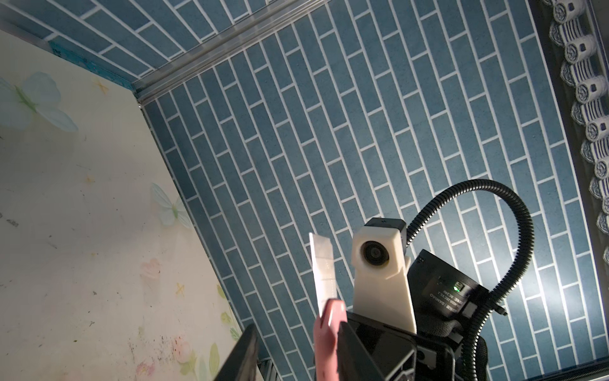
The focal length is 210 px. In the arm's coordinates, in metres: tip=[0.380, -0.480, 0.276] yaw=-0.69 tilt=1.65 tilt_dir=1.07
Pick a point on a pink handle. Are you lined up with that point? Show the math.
Pink handle: pixel (322, 345)
Going straight down, the gripper lands at: (294, 332)
Offset right in the image ≈ 0.011 m
Offset up in the image ≈ 0.000 m
Image right, in the arm's axes = (cos(yaw), sin(yaw)) = (cos(-0.69), sin(-0.69)) = (0.771, -0.637)
Image up, in the arm's axes = (-sin(yaw), cos(yaw)) = (0.637, 0.771)
Move = offset right · image right + offset up · image up = 0.011 · (0.771, -0.637) + 0.000 · (0.637, 0.771) = (0.008, -0.007) m
Target = tip + move = (0.380, -0.480) + (0.008, -0.007) = (0.388, -0.487) m
Distance to move = √(0.008² + (-0.007)²) = 0.011 m
Lined up (within 0.02 m)? 0.011 < 0.02, so yes
